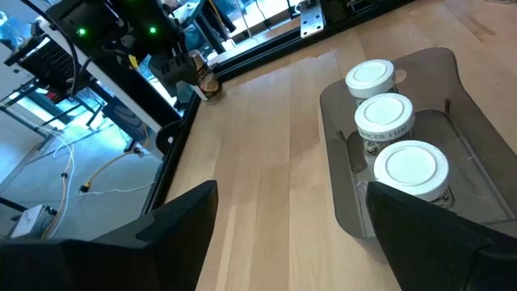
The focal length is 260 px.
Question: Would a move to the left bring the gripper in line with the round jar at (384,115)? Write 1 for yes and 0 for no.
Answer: 0

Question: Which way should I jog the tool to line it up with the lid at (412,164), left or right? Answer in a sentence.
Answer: The side of the gripper that the lid at (412,164) is on is the right.

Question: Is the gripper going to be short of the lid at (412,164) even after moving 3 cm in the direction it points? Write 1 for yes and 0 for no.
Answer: 1

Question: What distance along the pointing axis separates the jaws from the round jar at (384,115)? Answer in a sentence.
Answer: Along the gripper's pointing direction, the round jar at (384,115) lies ahead of the fingertips by 11.1 cm.

